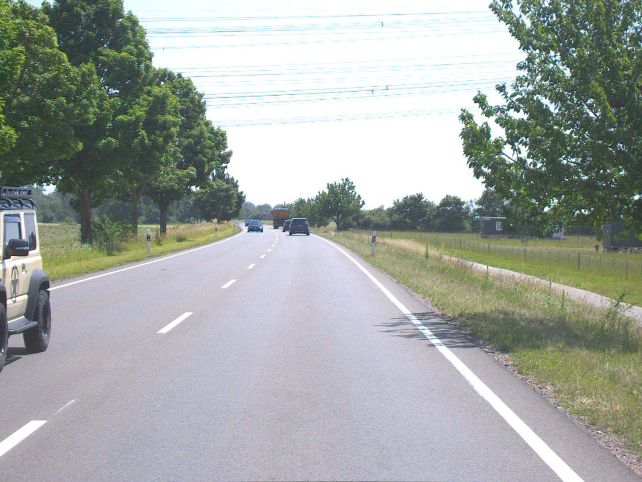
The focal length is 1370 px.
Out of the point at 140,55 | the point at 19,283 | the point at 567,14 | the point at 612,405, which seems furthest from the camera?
the point at 140,55

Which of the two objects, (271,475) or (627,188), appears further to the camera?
(627,188)

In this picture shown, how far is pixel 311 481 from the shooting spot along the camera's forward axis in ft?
26.5

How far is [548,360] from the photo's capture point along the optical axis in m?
14.9

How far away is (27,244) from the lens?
15.5m

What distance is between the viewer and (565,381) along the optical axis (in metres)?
13.1

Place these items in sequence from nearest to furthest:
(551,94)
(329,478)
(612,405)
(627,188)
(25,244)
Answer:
(329,478) → (612,405) → (25,244) → (627,188) → (551,94)

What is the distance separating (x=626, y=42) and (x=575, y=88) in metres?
1.16

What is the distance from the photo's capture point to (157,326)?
18.8 meters

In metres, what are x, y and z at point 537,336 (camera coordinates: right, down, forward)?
(2.83, 1.24, 18.02)

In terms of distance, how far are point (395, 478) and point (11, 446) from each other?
2.70 meters

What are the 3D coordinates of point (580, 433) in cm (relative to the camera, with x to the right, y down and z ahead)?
(188, 138, 996)

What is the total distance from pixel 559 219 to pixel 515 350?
7128 mm

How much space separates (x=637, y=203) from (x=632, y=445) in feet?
40.3

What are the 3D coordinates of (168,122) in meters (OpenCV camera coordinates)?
(-6.36, -4.89, 57.26)

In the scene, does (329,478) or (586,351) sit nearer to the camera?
(329,478)

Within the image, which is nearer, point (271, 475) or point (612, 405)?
point (271, 475)

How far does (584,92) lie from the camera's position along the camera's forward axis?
1966cm

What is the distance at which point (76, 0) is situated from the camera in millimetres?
58917

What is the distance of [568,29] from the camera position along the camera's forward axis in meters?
18.6

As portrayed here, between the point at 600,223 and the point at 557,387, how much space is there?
924cm

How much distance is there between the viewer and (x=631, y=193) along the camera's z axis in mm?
20284

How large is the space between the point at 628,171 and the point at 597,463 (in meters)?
14.8
